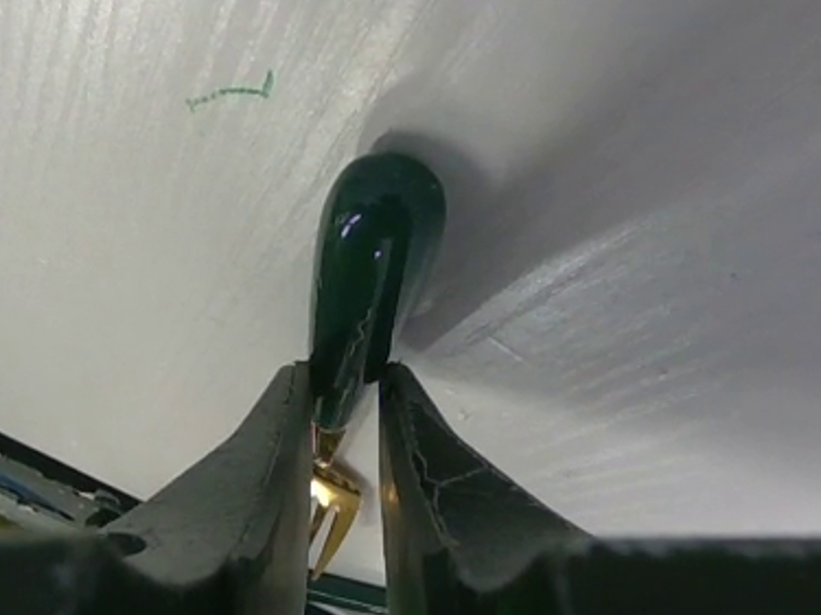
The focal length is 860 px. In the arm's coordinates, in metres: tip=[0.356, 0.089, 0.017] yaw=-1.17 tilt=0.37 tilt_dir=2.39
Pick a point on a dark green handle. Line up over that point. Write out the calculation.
Dark green handle: pixel (384, 215)
Where the gripper would land: (345, 375)
Error right in the image ≈ 0.006 m
Error up in the image ≈ 0.055 m
Image right, in the arm's axes = (cos(yaw), sin(yaw)) = (cos(-1.17), sin(-1.17)) = (0.390, -0.921)
Image up, in the arm's axes = (-sin(yaw), cos(yaw)) = (0.921, 0.390)
Move = error right · image right + error up · image up = 0.006 · (0.390, -0.921) + 0.055 · (0.921, 0.390) = (0.053, 0.016) m
Goal = tip + move = (0.356, 0.089) + (0.053, 0.016) = (0.409, 0.105) m
Distance to move = √(0.053² + 0.016²) = 0.055 m
Lined up before moving (within 0.02 m)? 0.055 ≥ 0.02, so no
